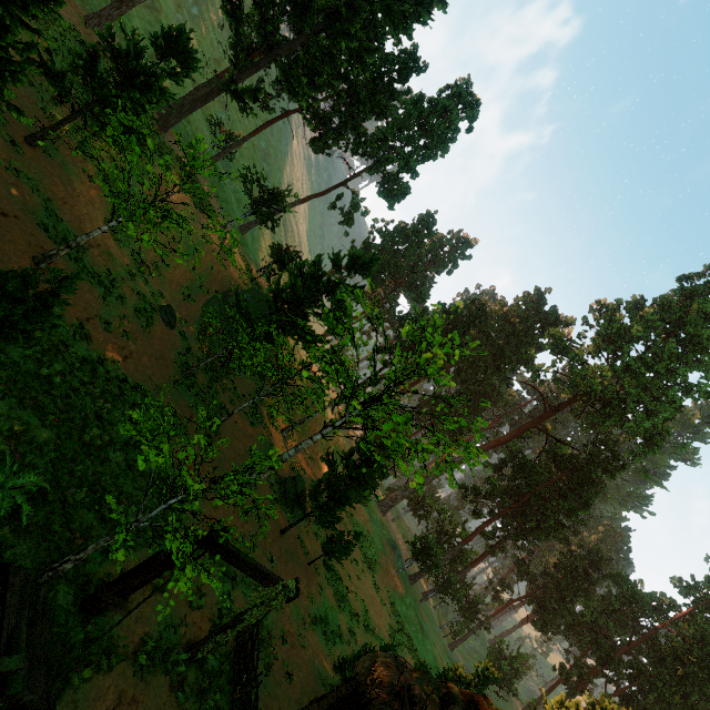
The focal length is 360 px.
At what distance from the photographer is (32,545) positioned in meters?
7.65

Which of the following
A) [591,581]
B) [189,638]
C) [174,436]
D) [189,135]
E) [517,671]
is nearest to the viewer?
[189,638]

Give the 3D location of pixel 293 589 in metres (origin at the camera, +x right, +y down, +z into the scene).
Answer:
(-1.74, 6.64, 10.04)

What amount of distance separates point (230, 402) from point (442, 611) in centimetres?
5498

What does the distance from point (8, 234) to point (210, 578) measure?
13.1 metres

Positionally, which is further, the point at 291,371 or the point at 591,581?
the point at 591,581

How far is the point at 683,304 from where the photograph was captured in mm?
43844

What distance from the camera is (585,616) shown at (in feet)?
148

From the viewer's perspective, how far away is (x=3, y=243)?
1159cm

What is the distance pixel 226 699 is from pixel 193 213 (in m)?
28.1

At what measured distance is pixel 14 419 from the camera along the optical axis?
895cm

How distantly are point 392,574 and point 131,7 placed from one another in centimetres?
5204

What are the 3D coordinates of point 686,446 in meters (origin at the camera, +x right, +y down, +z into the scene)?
(35.18, 9.72, 37.72)

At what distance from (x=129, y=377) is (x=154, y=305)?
6477 millimetres

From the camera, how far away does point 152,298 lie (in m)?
20.4

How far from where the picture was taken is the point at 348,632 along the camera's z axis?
21.3 m

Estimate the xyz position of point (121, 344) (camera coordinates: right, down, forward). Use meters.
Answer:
(-10.62, -0.48, 16.14)

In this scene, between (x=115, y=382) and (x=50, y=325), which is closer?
(x=50, y=325)

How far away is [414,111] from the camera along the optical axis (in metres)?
37.4

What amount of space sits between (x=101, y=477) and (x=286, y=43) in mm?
34189

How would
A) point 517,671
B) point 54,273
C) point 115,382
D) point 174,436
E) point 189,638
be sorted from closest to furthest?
point 54,273 → point 189,638 → point 115,382 → point 174,436 → point 517,671

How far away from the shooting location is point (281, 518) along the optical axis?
71.7 feet

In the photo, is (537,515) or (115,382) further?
(537,515)
